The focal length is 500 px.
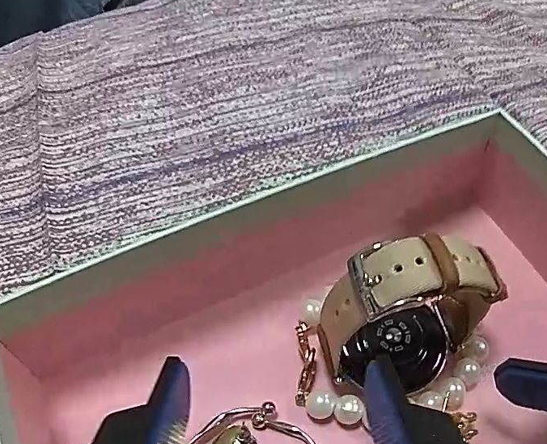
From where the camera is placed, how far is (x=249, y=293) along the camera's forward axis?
17.2cm

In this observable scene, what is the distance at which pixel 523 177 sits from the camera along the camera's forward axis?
0.571ft

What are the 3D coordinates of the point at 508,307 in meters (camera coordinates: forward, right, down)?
(0.175, 0.091, 0.033)

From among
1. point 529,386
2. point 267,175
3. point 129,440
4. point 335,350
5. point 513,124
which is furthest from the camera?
point 267,175

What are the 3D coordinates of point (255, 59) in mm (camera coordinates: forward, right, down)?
(266, -10, -90)

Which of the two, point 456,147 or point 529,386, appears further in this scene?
point 456,147

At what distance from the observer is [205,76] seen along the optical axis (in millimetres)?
254

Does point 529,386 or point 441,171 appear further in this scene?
point 441,171

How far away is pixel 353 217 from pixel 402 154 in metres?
0.028

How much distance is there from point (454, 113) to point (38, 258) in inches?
8.07

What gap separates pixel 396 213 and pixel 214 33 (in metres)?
0.168

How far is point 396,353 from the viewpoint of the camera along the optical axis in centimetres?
15.4

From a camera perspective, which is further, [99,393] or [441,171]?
[441,171]

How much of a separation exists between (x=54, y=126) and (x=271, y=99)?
10.9cm

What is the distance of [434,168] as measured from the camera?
176 mm

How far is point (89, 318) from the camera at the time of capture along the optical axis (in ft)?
0.463

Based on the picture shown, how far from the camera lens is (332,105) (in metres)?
0.241

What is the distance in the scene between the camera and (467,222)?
0.200 m

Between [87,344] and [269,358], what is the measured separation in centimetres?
6.0

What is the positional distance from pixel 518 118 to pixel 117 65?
222mm

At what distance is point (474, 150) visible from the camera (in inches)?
7.14

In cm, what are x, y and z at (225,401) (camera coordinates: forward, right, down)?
(15.3, -1.6, 5.8)

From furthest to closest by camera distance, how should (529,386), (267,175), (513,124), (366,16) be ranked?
1. (366,16)
2. (267,175)
3. (513,124)
4. (529,386)
